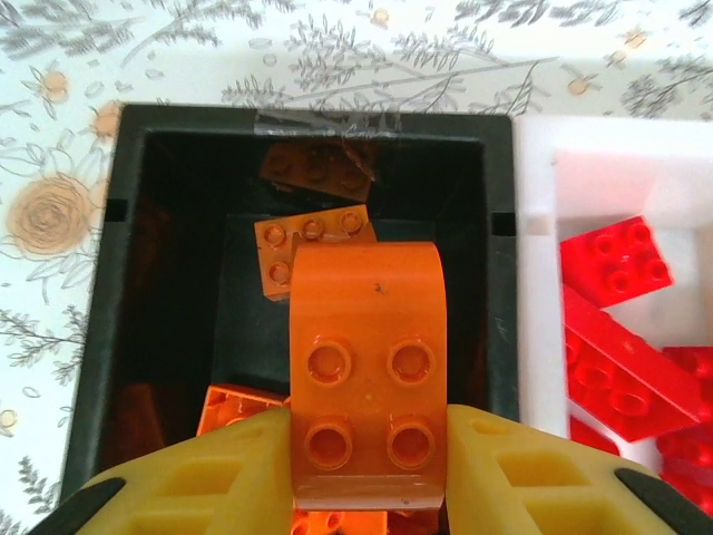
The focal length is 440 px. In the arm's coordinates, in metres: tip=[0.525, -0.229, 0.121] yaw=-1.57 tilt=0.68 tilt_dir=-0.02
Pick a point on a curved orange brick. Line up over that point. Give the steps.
Curved orange brick: at (369, 323)
Going straight down, the gripper lands at: (368, 427)
Error right in the image ≈ 0.001 m
Error up in the image ≈ 0.021 m
Image right, in the arm's axes = (cos(yaw), sin(yaw)) = (cos(-1.57), sin(-1.57)) = (0.001, -1.000)
Image up, in the arm's axes = (-sin(yaw), cos(yaw)) = (1.000, 0.001)
Move = error right * image right + error up * image up = 0.001 * (0.001, -1.000) + 0.021 * (1.000, 0.001) = (0.021, -0.001) m
New position = tip + move = (0.525, -0.229) + (0.021, -0.001) = (0.546, -0.230) m
Length of the move = sqrt(0.021^2 + (-0.001)^2) = 0.021 m
Lined up to begin with (within 0.02 m)? 0.021 >= 0.02, so no
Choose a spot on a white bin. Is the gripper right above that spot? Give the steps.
White bin: at (538, 224)
Going straight down, the gripper lands at: (368, 427)
Error right in the image ≈ 0.050 m
Error up in the image ≈ 0.052 m
Image right, in the arm's axes = (cos(yaw), sin(yaw)) = (cos(-1.57), sin(-1.57)) = (0.001, -1.000)
Image up, in the arm's axes = (-sin(yaw), cos(yaw)) = (1.000, 0.001)
Move = error right * image right + error up * image up = 0.050 * (0.001, -1.000) + 0.052 * (1.000, 0.001) = (0.052, -0.050) m
New position = tip + move = (0.525, -0.229) + (0.052, -0.050) = (0.577, -0.279) m
Length of the move = sqrt(0.052^2 + (-0.050)^2) = 0.072 m
Lined up (within 0.02 m)? 0.072 >= 0.02, so no
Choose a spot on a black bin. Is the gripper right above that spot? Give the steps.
Black bin: at (168, 123)
Going straight down, the gripper lands at: (368, 427)
Error right in the image ≈ -0.058 m
Error up in the image ≈ 0.085 m
Image right, in the arm's axes = (cos(yaw), sin(yaw)) = (cos(-1.57), sin(-1.57)) = (0.001, -1.000)
Image up, in the arm's axes = (-sin(yaw), cos(yaw)) = (1.000, 0.001)
Move = error right * image right + error up * image up = -0.058 * (0.001, -1.000) + 0.085 * (1.000, 0.001) = (0.085, 0.058) m
New position = tip + move = (0.525, -0.229) + (0.085, 0.058) = (0.610, -0.171) m
Length of the move = sqrt(0.085^2 + 0.058^2) = 0.103 m
Lined up (within 0.02 m)? 0.103 >= 0.02, so no
